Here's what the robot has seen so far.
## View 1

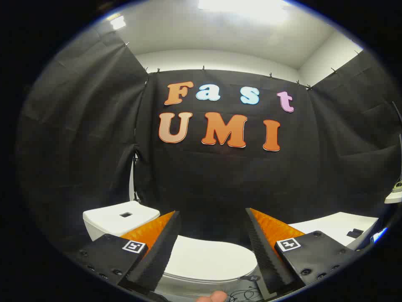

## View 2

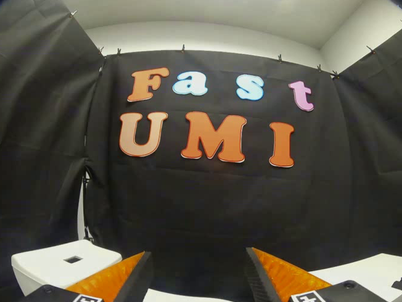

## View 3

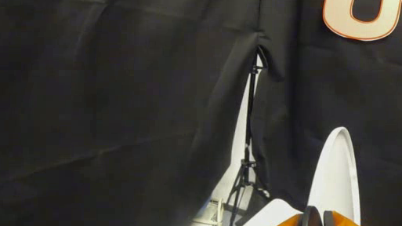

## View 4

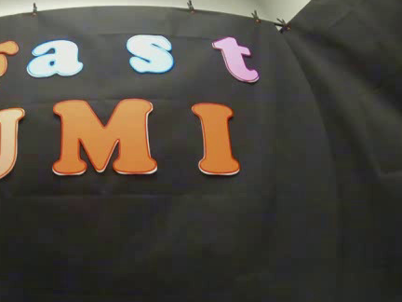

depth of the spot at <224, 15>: 152 centimetres
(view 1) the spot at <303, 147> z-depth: 102 centimetres
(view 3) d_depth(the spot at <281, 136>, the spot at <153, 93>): 36 centimetres
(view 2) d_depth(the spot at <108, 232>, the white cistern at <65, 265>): 88 centimetres
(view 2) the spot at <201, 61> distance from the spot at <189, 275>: 176 centimetres
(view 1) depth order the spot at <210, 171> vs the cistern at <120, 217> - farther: the spot at <210, 171>
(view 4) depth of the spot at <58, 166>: 100 centimetres
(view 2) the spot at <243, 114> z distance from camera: 121 centimetres
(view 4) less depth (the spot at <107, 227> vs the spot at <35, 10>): the spot at <107, 227>
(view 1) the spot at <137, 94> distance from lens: 137 centimetres
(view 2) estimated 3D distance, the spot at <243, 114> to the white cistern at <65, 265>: 122 centimetres
